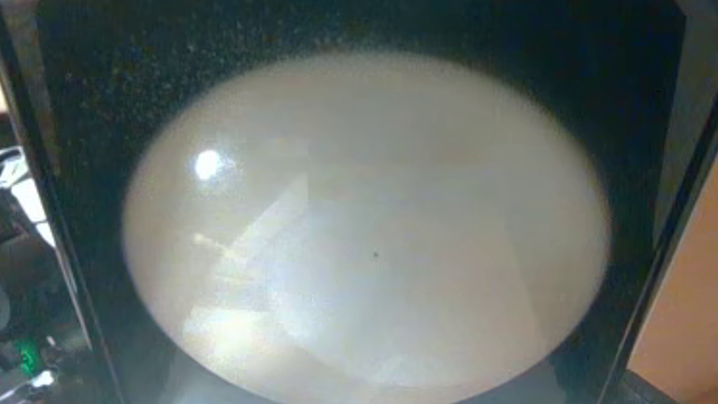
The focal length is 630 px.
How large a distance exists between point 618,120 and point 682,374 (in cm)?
100.3

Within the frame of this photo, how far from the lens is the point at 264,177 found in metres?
0.068

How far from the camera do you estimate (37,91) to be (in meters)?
0.064

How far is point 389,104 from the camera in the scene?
63mm

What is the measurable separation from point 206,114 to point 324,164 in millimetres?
13

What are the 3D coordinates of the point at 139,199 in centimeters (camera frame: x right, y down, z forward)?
(-2.5, 0.0, 7.1)

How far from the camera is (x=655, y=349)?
916 mm

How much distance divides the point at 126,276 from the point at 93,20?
32mm

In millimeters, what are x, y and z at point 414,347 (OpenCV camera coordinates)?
(7, 18, 80)

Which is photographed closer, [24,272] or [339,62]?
[339,62]

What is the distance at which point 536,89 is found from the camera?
63 mm

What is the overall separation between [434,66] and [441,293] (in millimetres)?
29

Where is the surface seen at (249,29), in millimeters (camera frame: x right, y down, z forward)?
(-11, -17, 60)

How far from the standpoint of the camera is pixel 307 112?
0.064 m

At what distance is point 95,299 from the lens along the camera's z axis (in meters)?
0.079

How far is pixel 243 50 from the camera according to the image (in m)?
0.061

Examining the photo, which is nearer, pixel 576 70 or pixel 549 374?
pixel 576 70

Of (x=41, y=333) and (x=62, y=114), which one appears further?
(x=41, y=333)

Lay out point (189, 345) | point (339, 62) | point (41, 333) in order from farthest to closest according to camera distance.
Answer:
point (41, 333) → point (189, 345) → point (339, 62)

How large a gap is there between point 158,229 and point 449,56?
0.038 m

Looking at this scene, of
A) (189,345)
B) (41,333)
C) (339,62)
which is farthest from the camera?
(41,333)

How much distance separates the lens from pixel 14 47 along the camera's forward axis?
0.061 meters

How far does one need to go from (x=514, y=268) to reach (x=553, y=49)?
2.7cm
